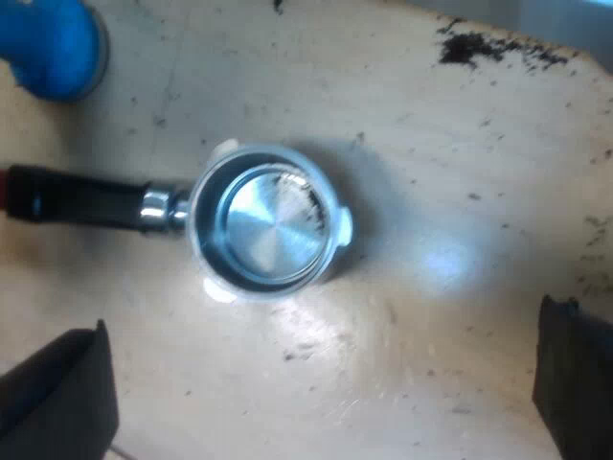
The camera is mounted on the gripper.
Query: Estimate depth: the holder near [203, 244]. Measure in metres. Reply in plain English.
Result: Somewhere near 0.222 m.
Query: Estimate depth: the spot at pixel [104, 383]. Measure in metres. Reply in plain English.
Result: Somewhere near 0.101 m.
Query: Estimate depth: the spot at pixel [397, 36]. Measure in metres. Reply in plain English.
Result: Somewhere near 0.239 m.
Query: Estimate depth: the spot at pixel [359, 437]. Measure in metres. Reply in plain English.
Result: Somewhere near 0.245 m.
